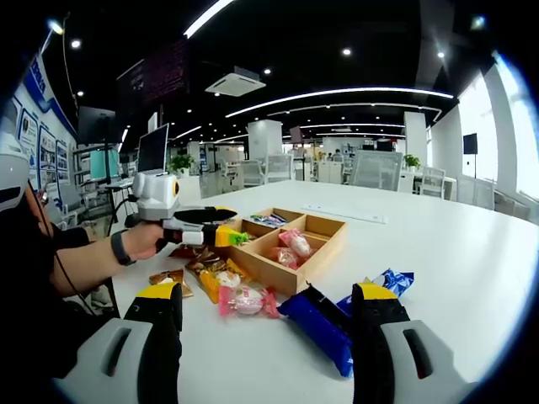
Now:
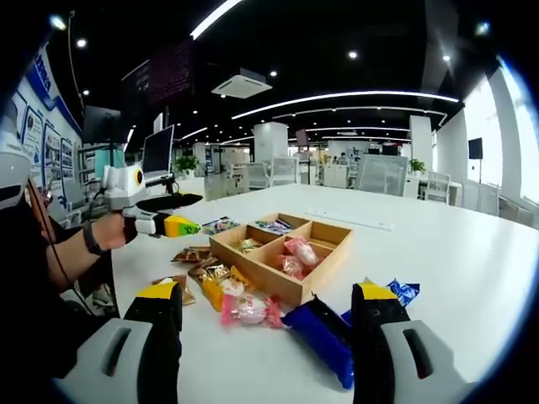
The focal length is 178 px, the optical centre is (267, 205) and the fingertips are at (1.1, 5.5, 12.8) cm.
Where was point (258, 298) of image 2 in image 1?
[254, 289]
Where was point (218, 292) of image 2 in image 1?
[215, 284]
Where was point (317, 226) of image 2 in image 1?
[311, 220]
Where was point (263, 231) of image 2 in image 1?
[258, 225]
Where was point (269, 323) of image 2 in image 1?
[266, 313]
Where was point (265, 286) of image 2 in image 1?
[261, 277]
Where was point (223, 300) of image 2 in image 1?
[220, 292]
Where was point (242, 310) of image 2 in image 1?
[239, 300]
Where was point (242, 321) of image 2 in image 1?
[238, 311]
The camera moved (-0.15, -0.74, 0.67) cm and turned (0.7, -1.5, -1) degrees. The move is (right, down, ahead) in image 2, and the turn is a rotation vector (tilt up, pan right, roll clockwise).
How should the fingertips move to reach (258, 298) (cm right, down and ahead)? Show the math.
Same point in image 1: (254, 289)
Lens distortion: small
Without the rotation = (254, 289) rotated by (-0.7, 1.5, 1) degrees = (257, 291)
Disparity in y = 291 − 298 = -7 px, too small to triangulate
Estimated depth ≈ 21.7 cm
Right of the camera ≈ -1.3 cm
Down from the camera ≈ 12.8 cm
Offset = (right, down, depth) − fingertips = (-1.3, 12.8, 21.7) − (1.1, 5.5, 12.8) = (-2.4, 7.3, 8.9) cm
Would the fingertips close on that exact spot? no
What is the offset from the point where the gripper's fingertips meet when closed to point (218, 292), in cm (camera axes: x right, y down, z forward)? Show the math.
Same point in image 1: (215, 284)
Lens distortion: too large to triangulate
Estimated depth ≈ 21.3 cm
Right of the camera ≈ -6.6 cm
Down from the camera ≈ 11.8 cm
Offset = (right, down, depth) − fingertips = (-6.6, 11.8, 21.3) − (1.1, 5.5, 12.8) = (-7.7, 6.3, 8.5) cm
Would the fingertips close on that exact spot? no
